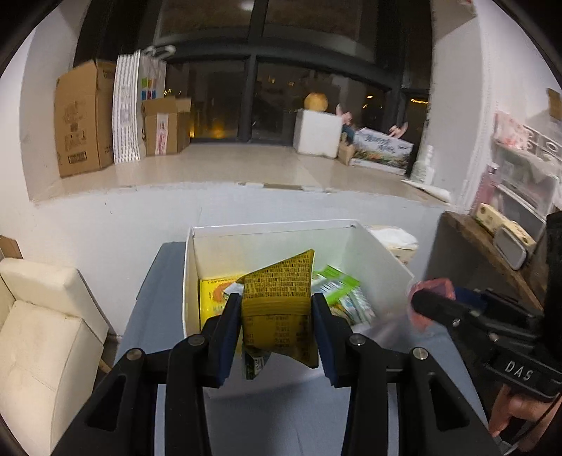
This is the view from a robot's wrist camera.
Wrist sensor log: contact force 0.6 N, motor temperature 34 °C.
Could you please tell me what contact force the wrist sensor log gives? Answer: The log gives a contact force of 0.6 N.
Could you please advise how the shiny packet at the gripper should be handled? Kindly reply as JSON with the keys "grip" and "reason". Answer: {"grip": "gentle", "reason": "squeezing too hard could crush the contents or burst the packet"}
How far off is the point seen at column 381, row 261 from whoever took this picture? No need to be exact. Answer: about 32 cm
Could you work out the distance between the point seen at column 381, row 261 and the mustard-yellow foil snack packet seen at column 278, row 298? No need to be exact. Answer: about 27 cm
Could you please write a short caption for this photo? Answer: Robot gripper above a white bin
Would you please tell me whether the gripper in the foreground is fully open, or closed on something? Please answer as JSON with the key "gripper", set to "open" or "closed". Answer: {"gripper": "closed"}
